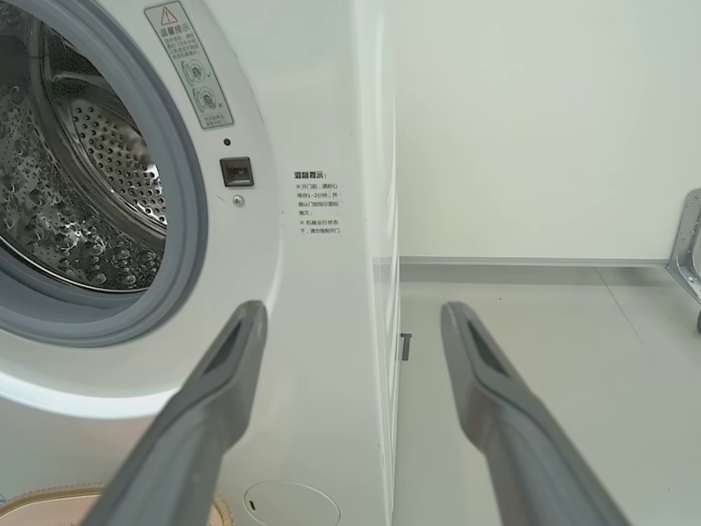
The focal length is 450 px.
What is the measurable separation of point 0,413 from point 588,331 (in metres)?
0.89

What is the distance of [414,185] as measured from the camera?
34.89 inches

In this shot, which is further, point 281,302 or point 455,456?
point 455,456

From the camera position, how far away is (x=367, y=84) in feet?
0.87

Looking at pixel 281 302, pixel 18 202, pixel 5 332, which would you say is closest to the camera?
pixel 281 302

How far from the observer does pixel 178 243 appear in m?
0.33

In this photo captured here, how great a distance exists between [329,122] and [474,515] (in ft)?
1.63

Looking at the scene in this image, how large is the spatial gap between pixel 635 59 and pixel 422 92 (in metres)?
0.34

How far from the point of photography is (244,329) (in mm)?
90

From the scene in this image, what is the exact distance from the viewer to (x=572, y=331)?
2.745 feet

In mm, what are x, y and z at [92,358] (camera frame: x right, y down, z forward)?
(-242, 89, 406)

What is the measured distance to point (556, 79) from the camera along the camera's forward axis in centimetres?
75.3

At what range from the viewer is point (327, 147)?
0.883 feet

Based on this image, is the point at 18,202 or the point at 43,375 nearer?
the point at 43,375

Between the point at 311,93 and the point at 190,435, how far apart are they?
225 mm

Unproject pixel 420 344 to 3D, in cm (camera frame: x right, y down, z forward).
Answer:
(12.9, 14.9, 82.3)

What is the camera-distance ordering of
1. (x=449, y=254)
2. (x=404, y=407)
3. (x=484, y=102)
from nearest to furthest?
(x=404, y=407), (x=484, y=102), (x=449, y=254)

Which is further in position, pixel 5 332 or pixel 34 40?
pixel 34 40

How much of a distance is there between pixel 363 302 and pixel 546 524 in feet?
0.87

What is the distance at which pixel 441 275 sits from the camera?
104.3 cm

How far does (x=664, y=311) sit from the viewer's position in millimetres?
874

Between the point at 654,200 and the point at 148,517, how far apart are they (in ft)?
3.25

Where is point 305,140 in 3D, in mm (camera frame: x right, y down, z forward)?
(-27, -73, 268)
